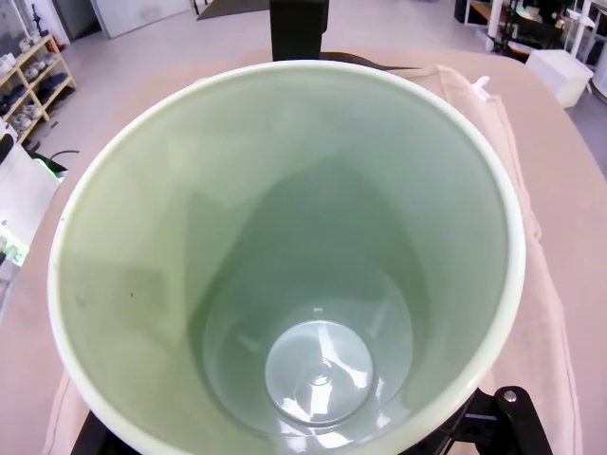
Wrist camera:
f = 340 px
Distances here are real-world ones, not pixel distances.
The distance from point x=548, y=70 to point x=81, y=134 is 296.3 centimetres.
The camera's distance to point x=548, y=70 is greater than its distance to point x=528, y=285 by 125.8 centimetres.
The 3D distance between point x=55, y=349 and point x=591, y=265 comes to 42.9 centimetres.
